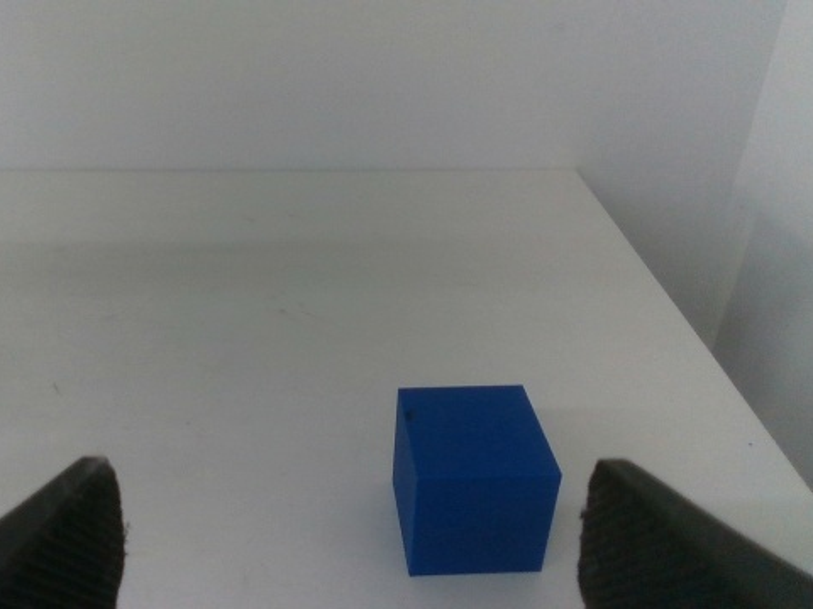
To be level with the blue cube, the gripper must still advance 0.13 meters.
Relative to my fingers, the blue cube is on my right.
